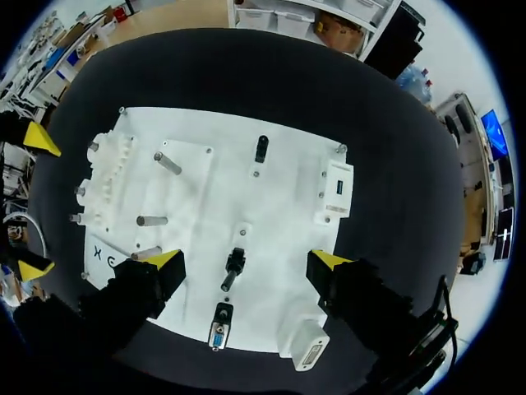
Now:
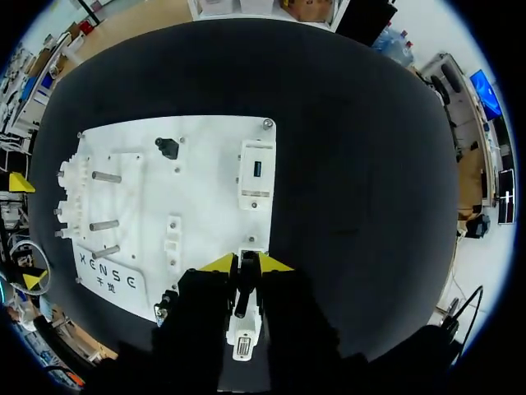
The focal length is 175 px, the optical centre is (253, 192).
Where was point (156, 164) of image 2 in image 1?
[229, 163]
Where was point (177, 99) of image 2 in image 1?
[251, 102]
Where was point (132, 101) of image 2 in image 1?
[195, 91]
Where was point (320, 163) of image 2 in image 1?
[373, 189]
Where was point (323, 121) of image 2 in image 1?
[376, 154]
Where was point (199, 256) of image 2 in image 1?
[265, 267]
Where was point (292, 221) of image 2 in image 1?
[349, 237]
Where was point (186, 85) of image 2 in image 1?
[260, 91]
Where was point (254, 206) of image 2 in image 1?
[327, 221]
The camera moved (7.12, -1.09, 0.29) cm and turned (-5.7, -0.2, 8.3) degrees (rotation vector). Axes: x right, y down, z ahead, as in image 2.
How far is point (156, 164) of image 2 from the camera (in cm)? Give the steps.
In image 1: (229, 163)
Lens distortion: too large to triangulate
Depth ~ 15.6 cm
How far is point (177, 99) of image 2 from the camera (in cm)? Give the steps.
In image 1: (251, 102)
Lens distortion: too large to triangulate
Depth ~ 16.8 cm
